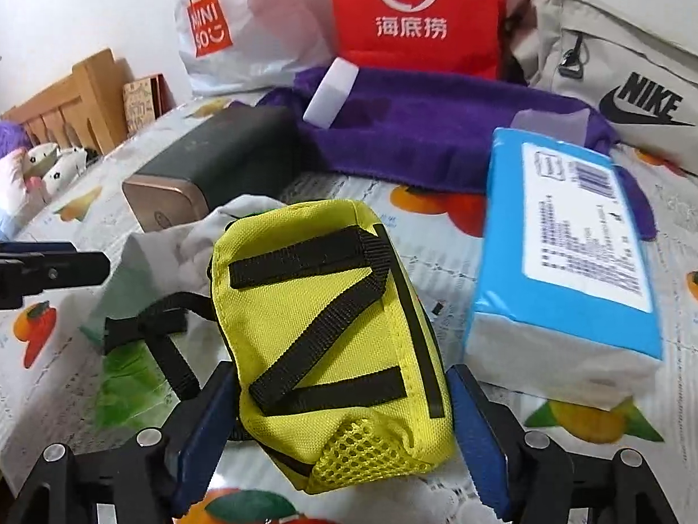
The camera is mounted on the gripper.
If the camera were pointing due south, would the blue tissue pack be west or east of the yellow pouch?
west
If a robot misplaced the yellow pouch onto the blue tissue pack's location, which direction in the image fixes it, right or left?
left
